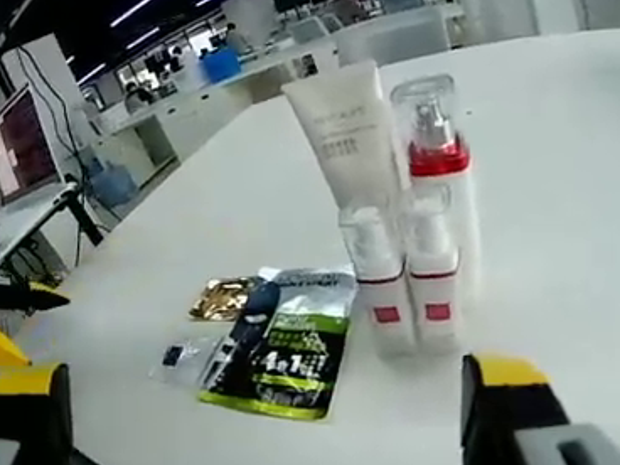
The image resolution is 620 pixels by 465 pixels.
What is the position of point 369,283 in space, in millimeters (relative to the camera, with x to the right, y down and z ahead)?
(34, 29, 198)

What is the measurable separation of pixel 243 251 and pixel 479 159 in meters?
0.317

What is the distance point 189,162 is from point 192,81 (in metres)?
2.260

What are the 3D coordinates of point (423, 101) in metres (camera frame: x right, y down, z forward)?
(0.064, -0.070, 0.178)

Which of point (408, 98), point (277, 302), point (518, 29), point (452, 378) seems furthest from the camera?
point (518, 29)

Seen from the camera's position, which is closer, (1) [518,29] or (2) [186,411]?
(2) [186,411]

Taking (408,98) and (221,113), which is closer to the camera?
(408,98)

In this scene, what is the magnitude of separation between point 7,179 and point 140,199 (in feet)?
8.824

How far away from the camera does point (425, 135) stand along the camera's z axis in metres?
0.189

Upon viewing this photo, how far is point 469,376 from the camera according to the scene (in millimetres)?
99

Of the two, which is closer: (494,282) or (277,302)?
(494,282)

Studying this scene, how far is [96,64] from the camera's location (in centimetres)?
428.1

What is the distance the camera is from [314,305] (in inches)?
12.10

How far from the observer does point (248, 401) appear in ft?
0.800

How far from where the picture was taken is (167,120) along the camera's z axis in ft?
9.257

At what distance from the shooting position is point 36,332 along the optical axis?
0.429 metres

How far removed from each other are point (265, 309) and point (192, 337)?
3.16 inches

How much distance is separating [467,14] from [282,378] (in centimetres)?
207.8

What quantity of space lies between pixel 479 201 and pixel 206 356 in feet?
1.016

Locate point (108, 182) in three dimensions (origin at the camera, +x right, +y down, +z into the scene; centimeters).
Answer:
(-195.6, -46.9, 303.8)

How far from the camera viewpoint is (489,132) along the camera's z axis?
0.448 metres

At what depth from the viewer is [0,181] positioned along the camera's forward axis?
2.114 ft

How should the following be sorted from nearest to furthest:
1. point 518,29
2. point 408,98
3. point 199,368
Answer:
point 408,98
point 199,368
point 518,29
